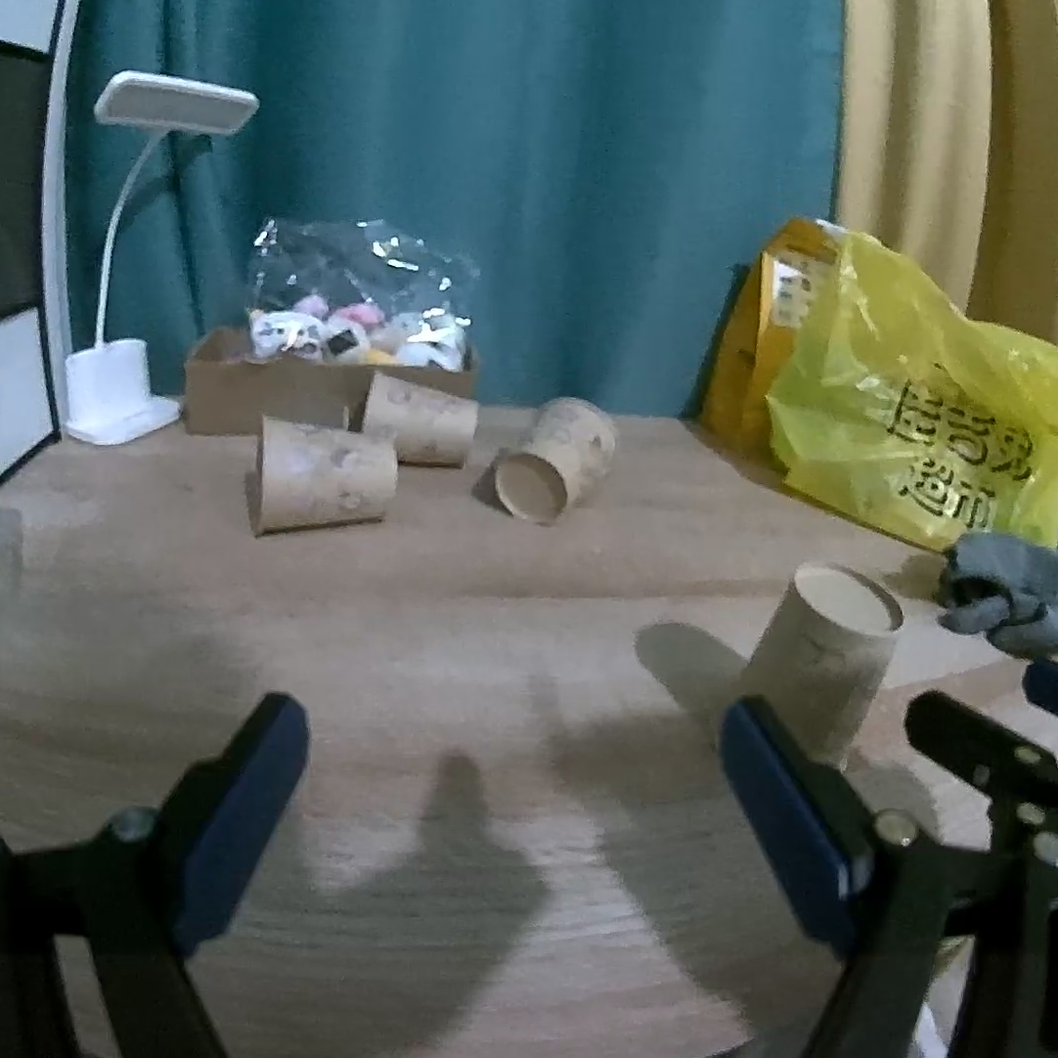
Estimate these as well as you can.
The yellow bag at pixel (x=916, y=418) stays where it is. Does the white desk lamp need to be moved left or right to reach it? right
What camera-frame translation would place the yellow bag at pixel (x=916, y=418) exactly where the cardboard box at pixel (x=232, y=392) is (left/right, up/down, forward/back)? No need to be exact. 605 millimeters left / 15 millimeters up / 13 millimeters forward
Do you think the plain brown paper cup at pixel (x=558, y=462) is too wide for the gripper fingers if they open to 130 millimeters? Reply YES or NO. NO
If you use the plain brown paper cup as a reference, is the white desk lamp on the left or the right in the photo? left
